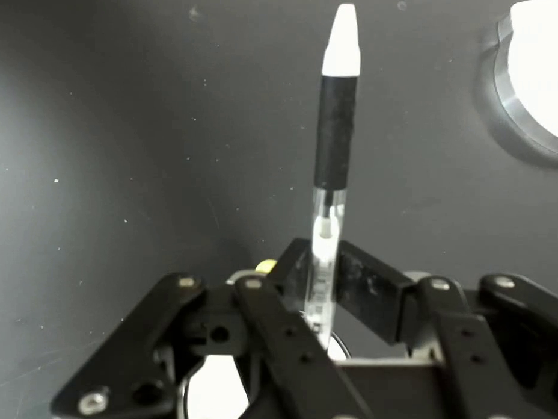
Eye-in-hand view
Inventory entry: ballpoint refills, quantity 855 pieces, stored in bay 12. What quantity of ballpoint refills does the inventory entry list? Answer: The entry lists 855 pieces.
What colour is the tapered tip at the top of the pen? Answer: The tapered tip is white.
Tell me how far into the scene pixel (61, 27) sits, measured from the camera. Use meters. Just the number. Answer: 0.354
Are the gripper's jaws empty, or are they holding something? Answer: The jaws are holding something between them.
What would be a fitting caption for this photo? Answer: A black robotic gripper grasps a pen above a dark surface.
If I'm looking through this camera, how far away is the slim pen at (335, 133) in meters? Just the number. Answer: 0.142
